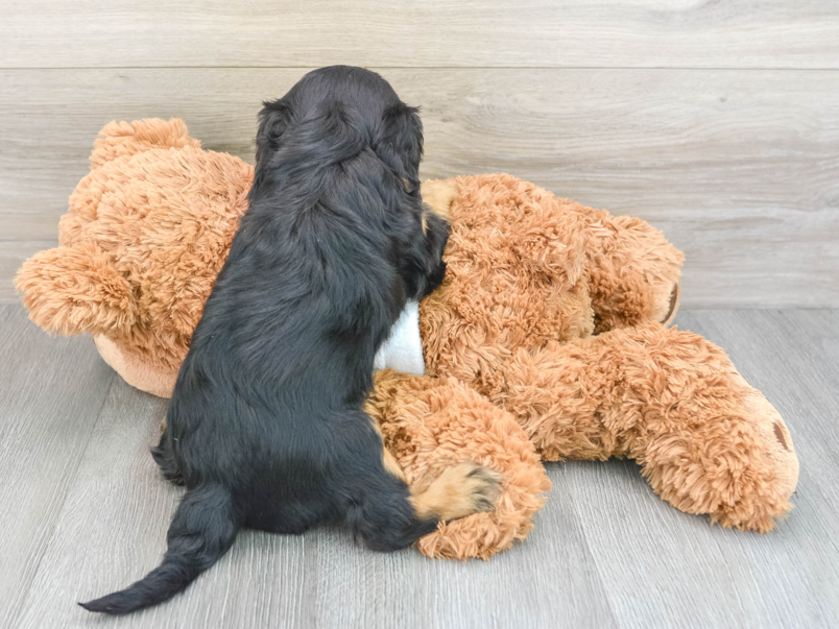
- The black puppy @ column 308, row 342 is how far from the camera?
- Maybe 59.0 centimeters.
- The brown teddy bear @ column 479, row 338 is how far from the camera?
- Maybe 65.7 centimeters.
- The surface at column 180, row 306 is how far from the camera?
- Maybe 67.9 centimeters.
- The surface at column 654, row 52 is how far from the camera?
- Maybe 75.3 centimeters.
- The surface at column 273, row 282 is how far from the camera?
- Maybe 59.7 centimeters.
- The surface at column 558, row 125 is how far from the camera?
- Maybe 78.0 centimeters.
